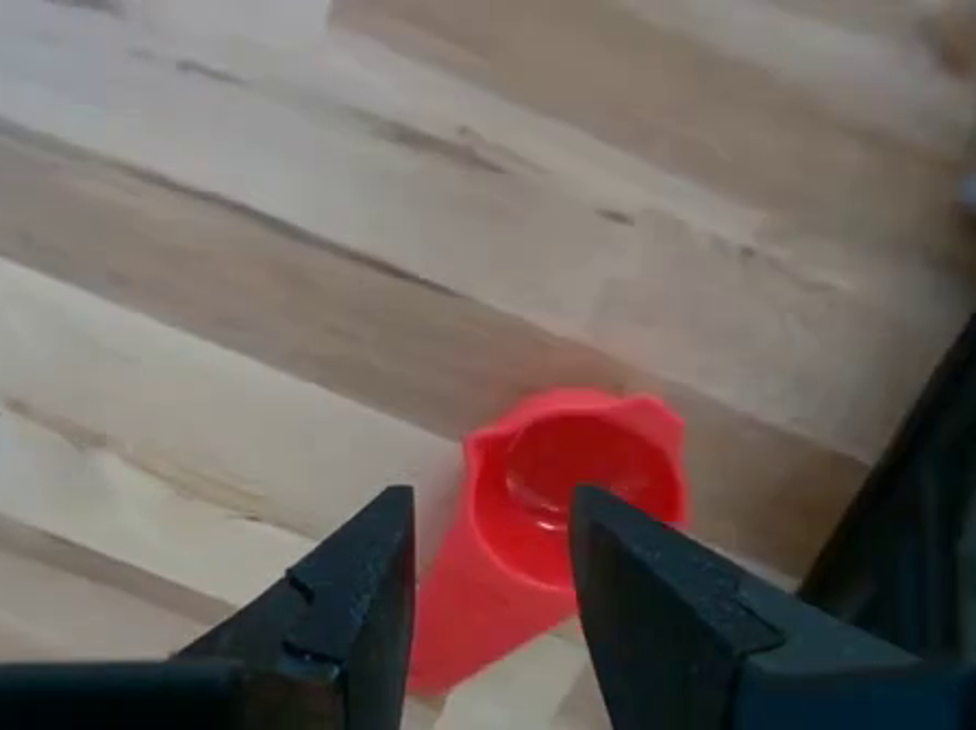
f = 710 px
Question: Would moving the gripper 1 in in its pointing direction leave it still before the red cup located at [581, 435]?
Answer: Yes.

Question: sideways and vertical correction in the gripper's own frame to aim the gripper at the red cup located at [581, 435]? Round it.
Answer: You'd move 3 cm to the right and 2 cm down.

